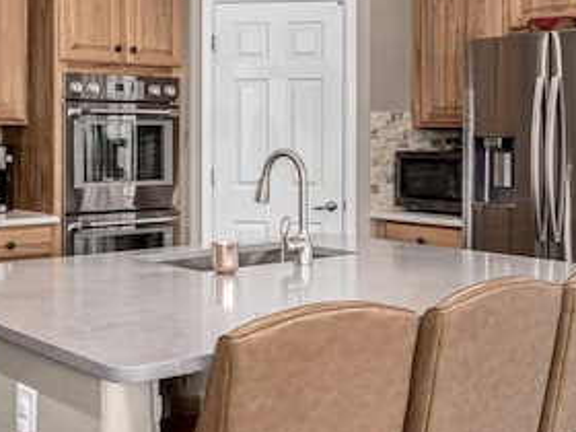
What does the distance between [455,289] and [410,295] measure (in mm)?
180

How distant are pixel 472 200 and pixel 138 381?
289 centimetres

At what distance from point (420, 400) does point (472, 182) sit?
8.07ft

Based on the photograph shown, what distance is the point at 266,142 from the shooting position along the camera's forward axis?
505cm

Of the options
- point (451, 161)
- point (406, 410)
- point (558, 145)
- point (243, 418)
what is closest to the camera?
point (243, 418)

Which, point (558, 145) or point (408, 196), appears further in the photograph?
point (408, 196)

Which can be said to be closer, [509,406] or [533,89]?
[509,406]

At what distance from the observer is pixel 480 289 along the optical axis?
6.89 ft

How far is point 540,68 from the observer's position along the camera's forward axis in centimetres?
404

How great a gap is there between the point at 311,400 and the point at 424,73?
3594mm

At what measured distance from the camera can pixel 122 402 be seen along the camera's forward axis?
1795 millimetres

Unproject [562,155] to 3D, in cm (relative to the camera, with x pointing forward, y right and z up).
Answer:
(399, 110, 26)

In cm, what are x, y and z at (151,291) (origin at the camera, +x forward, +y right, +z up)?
(246, -36, -20)

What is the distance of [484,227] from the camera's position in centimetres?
431

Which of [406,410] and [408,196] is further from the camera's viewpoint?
[408,196]

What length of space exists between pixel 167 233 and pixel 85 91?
0.92 meters

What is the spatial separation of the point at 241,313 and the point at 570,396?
0.83 meters

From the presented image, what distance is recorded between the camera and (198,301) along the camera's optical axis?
234cm

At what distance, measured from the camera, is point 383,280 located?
2696 mm

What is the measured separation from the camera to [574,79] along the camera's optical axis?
3.93 meters

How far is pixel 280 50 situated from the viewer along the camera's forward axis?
197 inches

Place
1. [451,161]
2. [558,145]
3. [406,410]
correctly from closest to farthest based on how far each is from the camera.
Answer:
[406,410] < [558,145] < [451,161]

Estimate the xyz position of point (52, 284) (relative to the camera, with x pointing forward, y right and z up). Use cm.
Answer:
(249, -64, -19)
